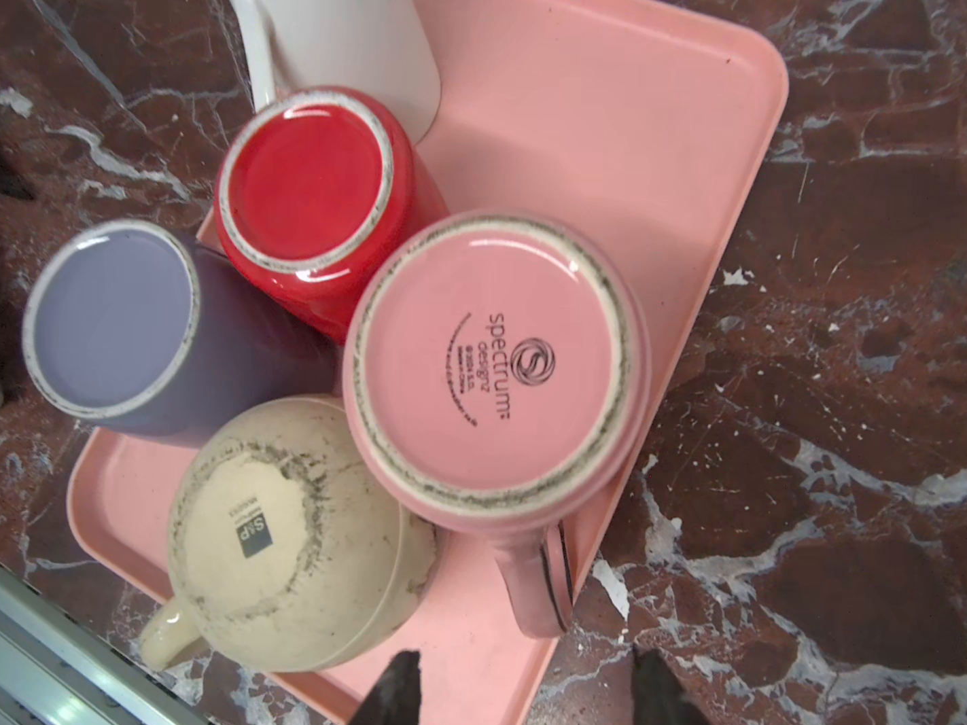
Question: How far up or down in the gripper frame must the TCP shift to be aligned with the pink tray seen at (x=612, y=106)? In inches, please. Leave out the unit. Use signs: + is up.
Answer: 4.5

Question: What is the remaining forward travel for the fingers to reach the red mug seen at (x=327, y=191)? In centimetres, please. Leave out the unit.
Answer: 13.0

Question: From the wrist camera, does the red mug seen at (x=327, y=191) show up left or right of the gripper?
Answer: left

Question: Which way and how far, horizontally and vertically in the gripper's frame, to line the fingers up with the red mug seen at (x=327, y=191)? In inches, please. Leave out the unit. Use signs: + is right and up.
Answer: -2.8, 3.1

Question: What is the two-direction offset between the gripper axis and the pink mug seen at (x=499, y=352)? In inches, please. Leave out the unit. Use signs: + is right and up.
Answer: -0.2, 1.8

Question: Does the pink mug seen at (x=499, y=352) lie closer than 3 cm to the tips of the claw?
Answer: Nope

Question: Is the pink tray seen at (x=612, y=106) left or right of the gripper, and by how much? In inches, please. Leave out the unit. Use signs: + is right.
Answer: 2.2

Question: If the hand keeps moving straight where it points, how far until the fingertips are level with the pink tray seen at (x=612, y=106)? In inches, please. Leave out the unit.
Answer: 9.4

